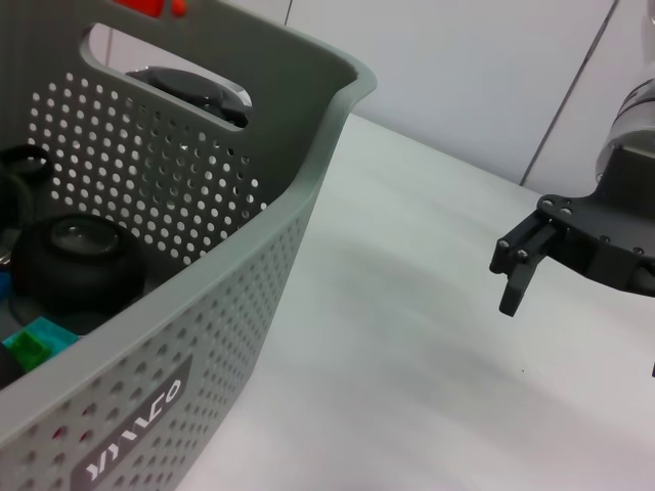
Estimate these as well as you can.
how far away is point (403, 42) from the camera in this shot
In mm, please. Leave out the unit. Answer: 817
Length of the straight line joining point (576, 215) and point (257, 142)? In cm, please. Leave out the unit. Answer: 17.4
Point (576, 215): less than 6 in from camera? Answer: nope
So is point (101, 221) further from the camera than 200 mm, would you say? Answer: yep
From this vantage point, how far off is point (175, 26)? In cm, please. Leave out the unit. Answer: 34.2
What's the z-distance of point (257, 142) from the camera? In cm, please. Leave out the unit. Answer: 34.5
